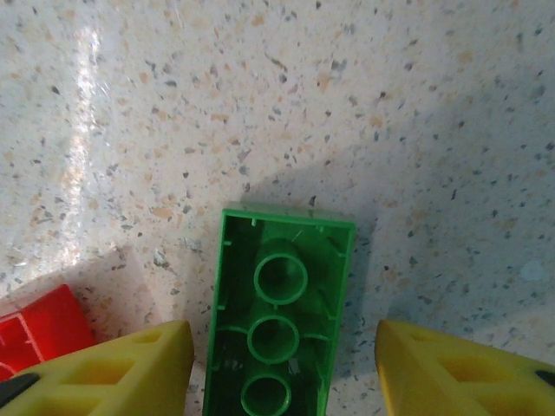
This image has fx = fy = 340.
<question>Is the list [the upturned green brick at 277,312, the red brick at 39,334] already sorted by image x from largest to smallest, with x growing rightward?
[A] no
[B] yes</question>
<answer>[B] yes</answer>
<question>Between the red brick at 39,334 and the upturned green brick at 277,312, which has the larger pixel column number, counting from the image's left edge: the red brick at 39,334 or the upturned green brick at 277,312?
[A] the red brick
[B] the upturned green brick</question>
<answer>[B] the upturned green brick</answer>
